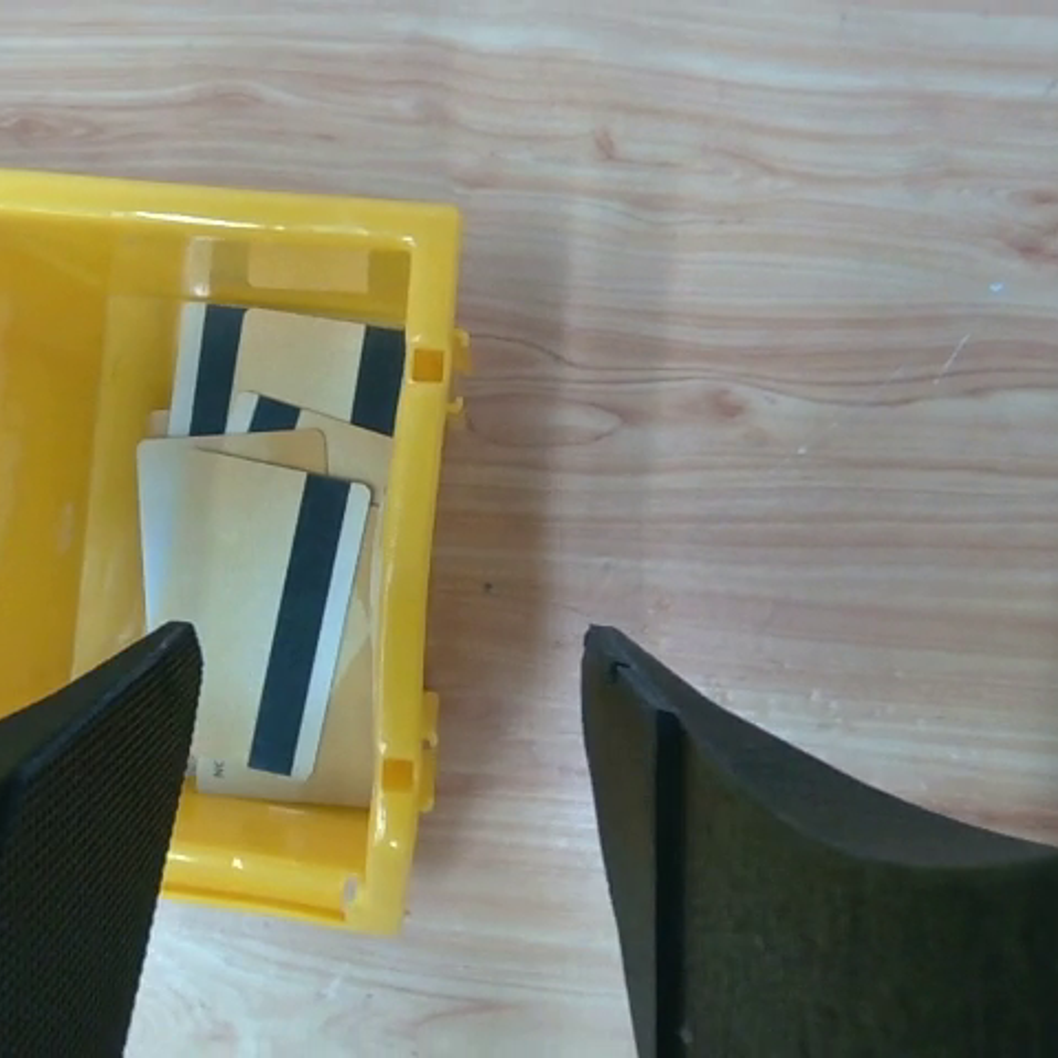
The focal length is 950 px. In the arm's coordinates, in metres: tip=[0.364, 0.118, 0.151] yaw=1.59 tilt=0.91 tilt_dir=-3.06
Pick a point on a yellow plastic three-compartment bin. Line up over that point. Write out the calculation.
Yellow plastic three-compartment bin: at (36, 265)
Spot straight below the gripper: (418, 625)
Offset right in the image: about -0.097 m
Offset up in the image: about 0.087 m
Image right, in the arm's axes = (cos(yaw), sin(yaw)) = (cos(1.59), sin(1.59)) = (-0.019, 1.000)
Image up, in the arm's axes = (-sin(yaw), cos(yaw)) = (-1.000, -0.019)
Move = offset right * image right + offset up * image up = -0.097 * (-0.019, 1.000) + 0.087 * (-1.000, -0.019) = (-0.085, -0.099) m
New position = tip + move = (0.364, 0.118) + (-0.085, -0.099) = (0.279, 0.019) m
Length of the move = sqrt((-0.085)^2 + (-0.099)^2) = 0.130 m
Lined up before the move (within 0.02 m)? 0.130 >= 0.02, so no
